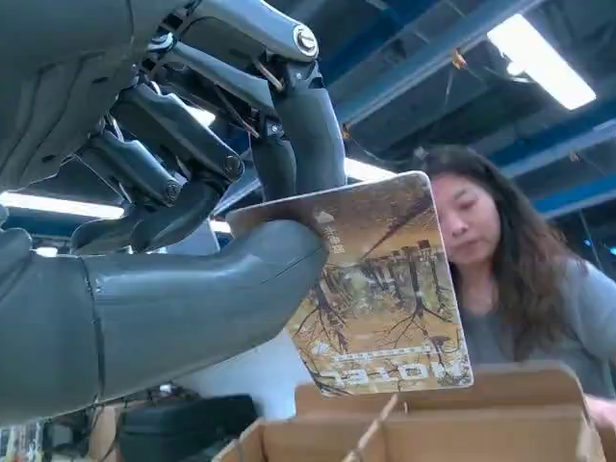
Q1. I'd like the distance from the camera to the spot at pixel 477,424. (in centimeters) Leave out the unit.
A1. 17.8

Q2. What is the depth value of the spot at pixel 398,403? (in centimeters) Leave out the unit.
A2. 22.8

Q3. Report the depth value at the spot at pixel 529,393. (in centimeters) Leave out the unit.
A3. 18.8

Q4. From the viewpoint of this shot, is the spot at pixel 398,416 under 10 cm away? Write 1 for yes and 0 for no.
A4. 0

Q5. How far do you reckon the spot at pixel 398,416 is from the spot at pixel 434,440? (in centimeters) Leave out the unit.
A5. 2.9

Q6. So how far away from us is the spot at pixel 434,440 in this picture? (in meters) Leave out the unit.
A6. 0.191

